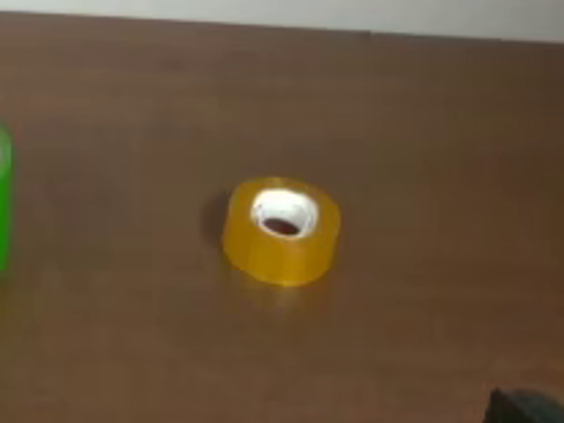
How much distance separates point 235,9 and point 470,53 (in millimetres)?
167

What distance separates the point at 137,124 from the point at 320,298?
15.7 centimetres

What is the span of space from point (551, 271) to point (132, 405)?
220 mm

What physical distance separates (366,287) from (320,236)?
0.031 m

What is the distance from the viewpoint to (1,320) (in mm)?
347

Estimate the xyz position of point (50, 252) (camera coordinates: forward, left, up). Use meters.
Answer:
(0.388, 0.103, -0.019)

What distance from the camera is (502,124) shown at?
578 millimetres

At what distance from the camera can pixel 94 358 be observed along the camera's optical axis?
34.3 cm

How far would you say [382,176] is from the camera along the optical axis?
50.0 centimetres

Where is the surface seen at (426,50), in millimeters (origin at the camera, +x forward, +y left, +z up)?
(654, -97, 114)

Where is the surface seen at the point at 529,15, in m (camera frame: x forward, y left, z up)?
(0.693, -0.175, 0.145)

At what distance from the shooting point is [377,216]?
466mm

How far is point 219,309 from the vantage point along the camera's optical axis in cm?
38.3

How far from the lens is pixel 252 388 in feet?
1.148

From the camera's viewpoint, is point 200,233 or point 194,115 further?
point 194,115

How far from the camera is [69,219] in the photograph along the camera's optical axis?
0.410 m

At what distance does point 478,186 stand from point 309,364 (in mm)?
182

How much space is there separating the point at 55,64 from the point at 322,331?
25.9cm

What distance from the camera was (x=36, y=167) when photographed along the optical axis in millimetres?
439
